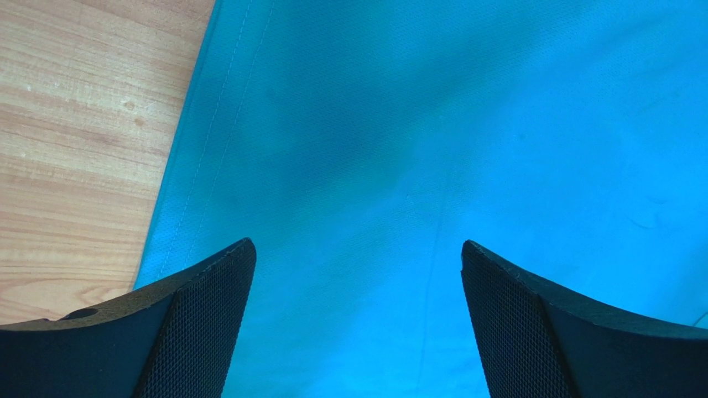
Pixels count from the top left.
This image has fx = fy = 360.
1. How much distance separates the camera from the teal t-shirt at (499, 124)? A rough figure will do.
About 19 cm.
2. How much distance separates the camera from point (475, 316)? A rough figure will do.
About 13 cm.
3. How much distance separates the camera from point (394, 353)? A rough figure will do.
About 26 cm.
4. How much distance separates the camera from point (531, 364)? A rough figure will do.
About 9 cm.
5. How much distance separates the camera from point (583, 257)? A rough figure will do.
About 26 cm.
